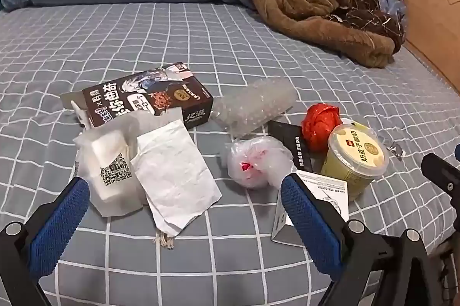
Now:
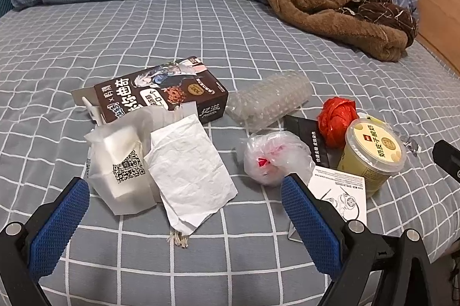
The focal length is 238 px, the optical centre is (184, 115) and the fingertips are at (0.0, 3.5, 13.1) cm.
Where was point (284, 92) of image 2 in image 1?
[269, 97]
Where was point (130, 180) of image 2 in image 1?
[117, 183]
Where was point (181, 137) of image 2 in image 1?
[167, 141]
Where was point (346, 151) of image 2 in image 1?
[329, 156]
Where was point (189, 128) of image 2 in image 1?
[174, 133]
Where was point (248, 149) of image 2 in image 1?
[232, 153]
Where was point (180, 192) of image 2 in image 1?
[165, 195]
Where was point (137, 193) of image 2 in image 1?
[124, 196]
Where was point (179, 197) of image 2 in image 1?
[165, 199]
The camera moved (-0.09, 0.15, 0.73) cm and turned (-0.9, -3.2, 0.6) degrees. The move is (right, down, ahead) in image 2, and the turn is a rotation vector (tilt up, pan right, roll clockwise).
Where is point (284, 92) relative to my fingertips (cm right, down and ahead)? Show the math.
Match in image 1: (269, 97)
Lens distortion: small
Corrected for the turn = (269, 97) rotated by (0.9, 3.2, -0.6) degrees = (284, 92)
Shift in x = 284 - 284 = 0 px, too small to triangulate
Depth: about 30.7 cm
Right of the camera: about 13.9 cm
Down from the camera: about -3.2 cm
Offset = (right, down, depth) - fingertips = (13.9, -3.2, 30.7) - (0.0, 3.5, 13.1) = (13.9, -6.7, 17.6) cm
Between the fingers? no
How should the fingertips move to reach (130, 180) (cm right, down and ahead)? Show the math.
Match in image 1: (117, 183)
Lens distortion: small
Corrected for the turn = (117, 183) rotated by (0.9, 3.2, -0.6) degrees = (132, 179)
Shift in x = 132 - 130 = 2 px, too small to triangulate
Depth: about 20.2 cm
Right of the camera: about -4.8 cm
Down from the camera: about 5.8 cm
Offset = (right, down, depth) - fingertips = (-4.8, 5.8, 20.2) - (0.0, 3.5, 13.1) = (-4.8, 2.3, 7.1) cm
Between the fingers? no
